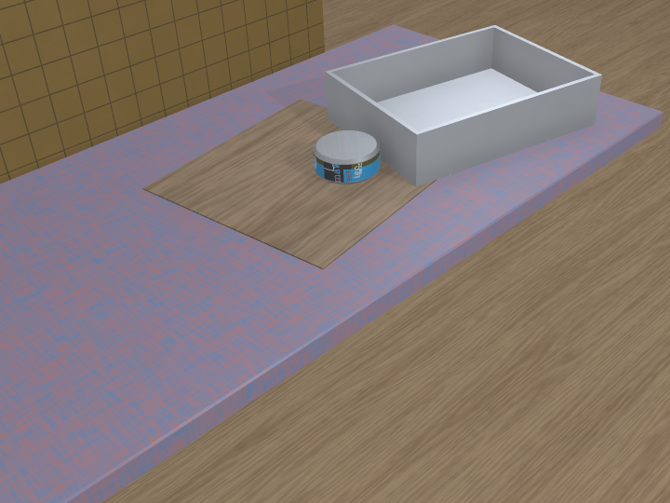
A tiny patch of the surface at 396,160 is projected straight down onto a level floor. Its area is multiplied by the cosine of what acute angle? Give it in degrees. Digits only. 90
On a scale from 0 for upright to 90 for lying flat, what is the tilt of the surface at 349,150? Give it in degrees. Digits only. 90
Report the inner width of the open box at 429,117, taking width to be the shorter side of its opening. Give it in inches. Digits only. 8.3
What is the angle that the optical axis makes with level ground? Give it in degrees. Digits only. 36
